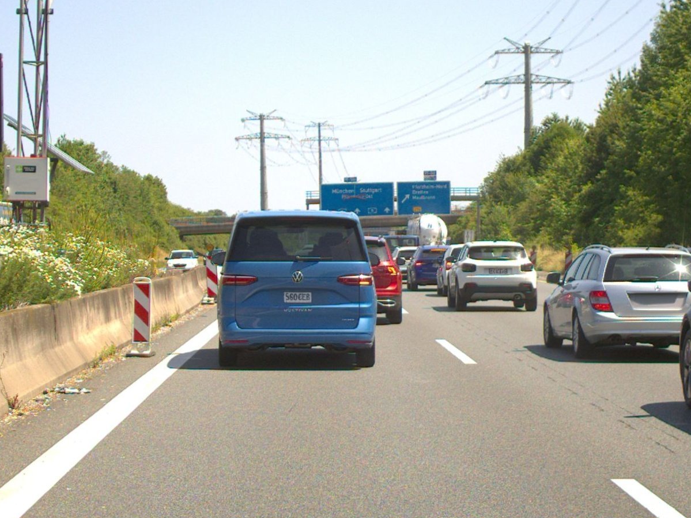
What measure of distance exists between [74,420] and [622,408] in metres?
4.98

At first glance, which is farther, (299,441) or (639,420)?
(639,420)

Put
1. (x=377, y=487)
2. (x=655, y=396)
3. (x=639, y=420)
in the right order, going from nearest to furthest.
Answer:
(x=377, y=487) < (x=639, y=420) < (x=655, y=396)

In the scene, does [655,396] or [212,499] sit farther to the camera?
[655,396]

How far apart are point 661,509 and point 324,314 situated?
1184 cm

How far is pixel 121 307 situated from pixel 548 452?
44.1 ft

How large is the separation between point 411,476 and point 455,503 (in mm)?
1222

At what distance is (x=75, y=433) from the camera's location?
15.2 meters

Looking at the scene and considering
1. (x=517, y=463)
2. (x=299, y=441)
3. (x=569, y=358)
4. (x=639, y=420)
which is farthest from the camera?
(x=569, y=358)

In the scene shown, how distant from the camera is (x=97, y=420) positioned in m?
16.3

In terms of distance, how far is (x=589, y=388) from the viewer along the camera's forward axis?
20117 mm

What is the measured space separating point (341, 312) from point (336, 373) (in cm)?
82

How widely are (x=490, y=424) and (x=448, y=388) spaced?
393 centimetres

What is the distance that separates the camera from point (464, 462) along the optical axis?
44.2 feet

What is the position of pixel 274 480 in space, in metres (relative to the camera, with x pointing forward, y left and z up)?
(12.45, 0.45, -1.39)

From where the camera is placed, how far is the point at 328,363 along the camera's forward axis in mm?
23733

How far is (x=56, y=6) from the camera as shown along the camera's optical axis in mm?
27583

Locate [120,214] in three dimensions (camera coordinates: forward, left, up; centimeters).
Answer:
(3339, 382, 75)

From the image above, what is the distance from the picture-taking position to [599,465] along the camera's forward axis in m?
13.4

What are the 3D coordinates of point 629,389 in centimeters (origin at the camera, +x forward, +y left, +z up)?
(1990, -285, -130)

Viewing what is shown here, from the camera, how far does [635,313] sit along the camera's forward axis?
2438cm

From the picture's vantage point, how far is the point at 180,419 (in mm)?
16489
